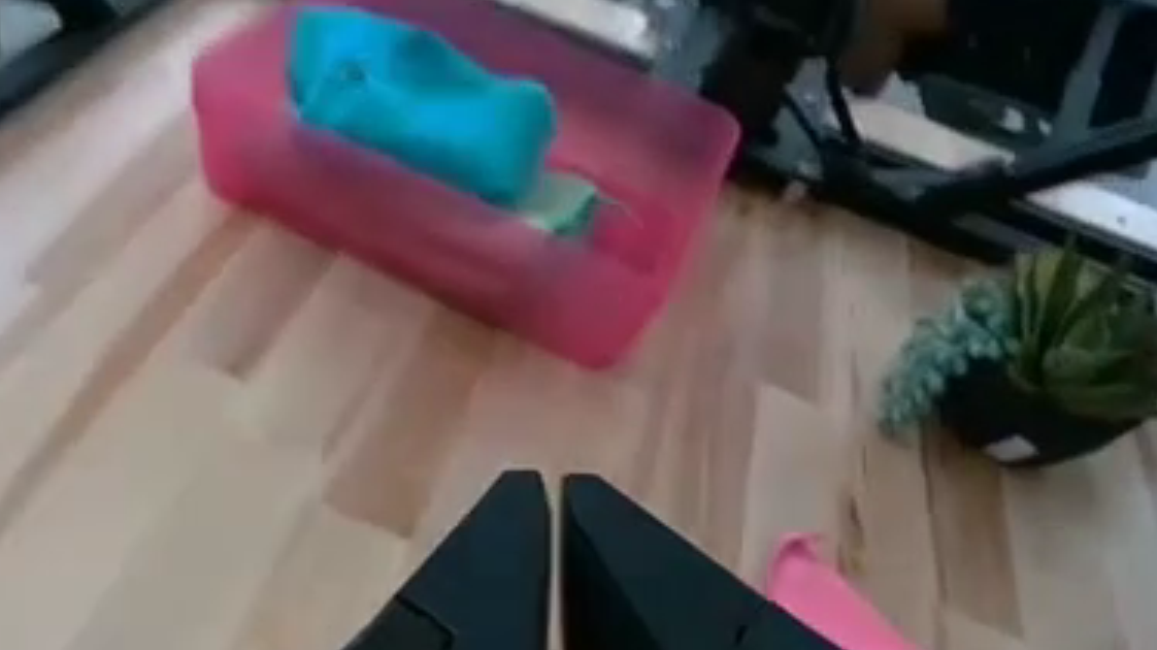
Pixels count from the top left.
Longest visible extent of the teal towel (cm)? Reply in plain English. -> Somewhere around 13.7 cm.
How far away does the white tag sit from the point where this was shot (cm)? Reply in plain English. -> Roughly 49.8 cm.
